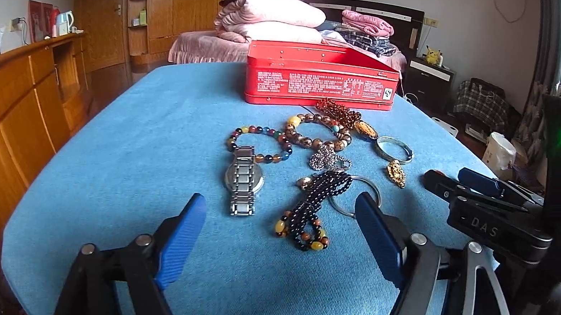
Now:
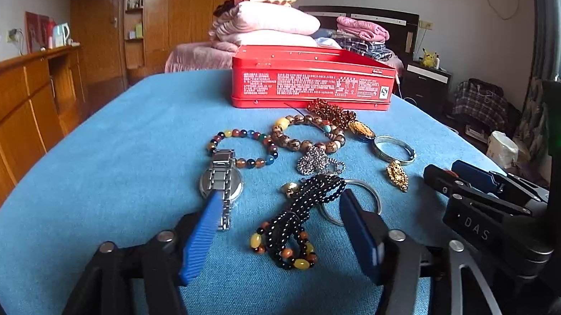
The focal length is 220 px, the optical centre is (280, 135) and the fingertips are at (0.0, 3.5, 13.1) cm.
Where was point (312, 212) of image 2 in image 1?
[323, 203]
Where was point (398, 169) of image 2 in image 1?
[397, 168]
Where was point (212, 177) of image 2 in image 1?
[237, 172]
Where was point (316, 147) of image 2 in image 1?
[326, 146]
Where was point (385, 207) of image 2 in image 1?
[384, 200]
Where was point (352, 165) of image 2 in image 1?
[357, 162]
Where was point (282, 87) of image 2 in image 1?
[293, 86]
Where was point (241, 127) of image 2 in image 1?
[256, 124]
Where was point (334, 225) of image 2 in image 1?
[342, 214]
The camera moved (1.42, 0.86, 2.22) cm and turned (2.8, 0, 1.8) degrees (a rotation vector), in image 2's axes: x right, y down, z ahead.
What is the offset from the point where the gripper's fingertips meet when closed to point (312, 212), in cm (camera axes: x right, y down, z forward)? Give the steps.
Same point in image 1: (323, 203)
Lens distortion: too large to triangulate
Depth ≈ 13.8 cm
Right of the camera ≈ 2.1 cm
Down from the camera ≈ 5.1 cm
Offset = (right, down, depth) - fingertips = (2.1, 5.1, 13.8) - (0.0, 3.5, 13.1) = (2.1, 1.6, 0.7) cm
Would the fingertips close on that exact spot? maybe
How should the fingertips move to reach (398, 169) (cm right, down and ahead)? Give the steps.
Same point in image 1: (397, 168)
Lens distortion: too large to triangulate
Depth ≈ 17.2 cm
Right of the camera ≈ 10.4 cm
Down from the camera ≈ 3.0 cm
Offset = (right, down, depth) - fingertips = (10.4, 3.0, 17.2) - (0.0, 3.5, 13.1) = (10.4, -0.5, 4.1) cm
Would the fingertips close on that exact spot? no
